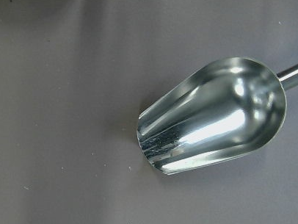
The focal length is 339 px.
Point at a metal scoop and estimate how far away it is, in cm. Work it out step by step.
Position in the image: (214, 116)
Edge pixels: (234, 57), (259, 148)
Size in the image = sqrt((259 - 234)**2 + (148 - 57)**2) = 94 px
True size ~ 9.1 cm
Depth = focal length * true size / size in the image = 339 * 9.1 / 94 = 32.8 cm
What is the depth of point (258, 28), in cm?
36.7
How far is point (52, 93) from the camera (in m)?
0.38
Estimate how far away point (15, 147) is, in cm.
38.3
